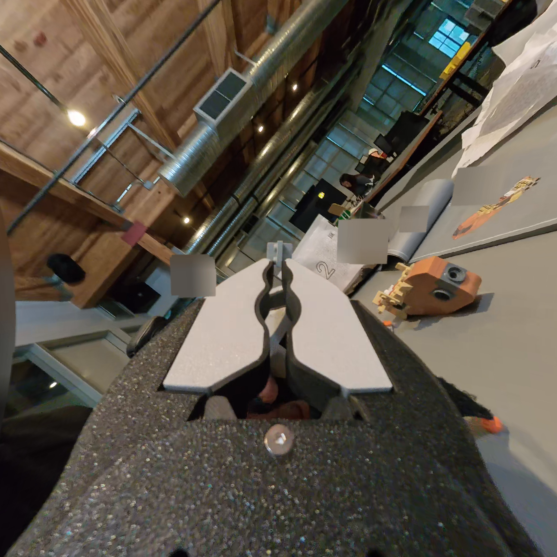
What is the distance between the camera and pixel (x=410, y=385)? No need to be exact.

That's 6 cm.

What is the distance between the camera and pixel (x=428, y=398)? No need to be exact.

That's 6 cm.

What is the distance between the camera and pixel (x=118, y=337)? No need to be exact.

That's 304 cm.

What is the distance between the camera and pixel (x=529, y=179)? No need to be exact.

That's 20 cm.

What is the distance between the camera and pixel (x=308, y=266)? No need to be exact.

That's 52 cm.

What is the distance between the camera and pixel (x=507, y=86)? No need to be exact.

That's 27 cm.

